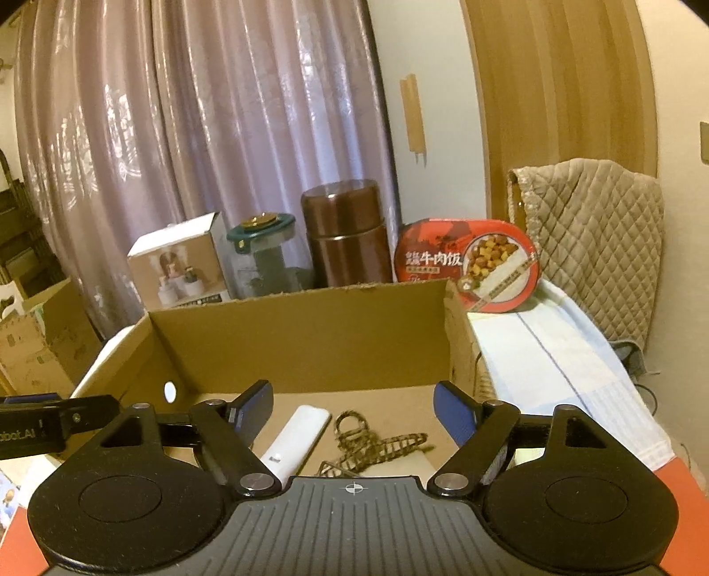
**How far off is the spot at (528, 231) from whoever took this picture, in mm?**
Somewhere near 471 millimetres.

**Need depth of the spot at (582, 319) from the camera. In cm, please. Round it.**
It's roughly 38 centimetres from the lens.

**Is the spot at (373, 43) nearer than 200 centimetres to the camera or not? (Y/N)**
Y

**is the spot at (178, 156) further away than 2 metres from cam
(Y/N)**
N

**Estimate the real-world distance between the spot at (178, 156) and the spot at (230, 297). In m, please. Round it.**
I'd say 0.97 metres.

